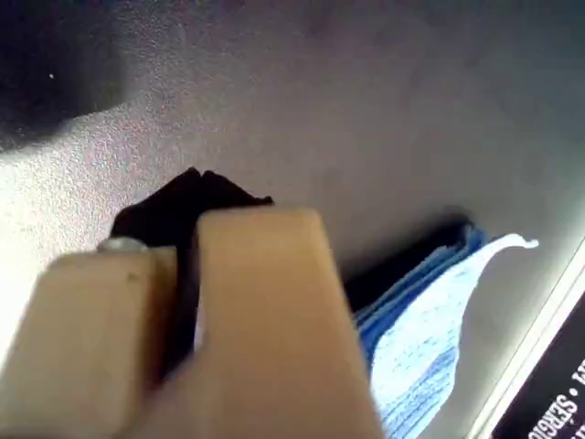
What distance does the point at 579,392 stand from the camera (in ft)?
2.171

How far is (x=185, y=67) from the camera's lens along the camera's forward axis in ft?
0.402
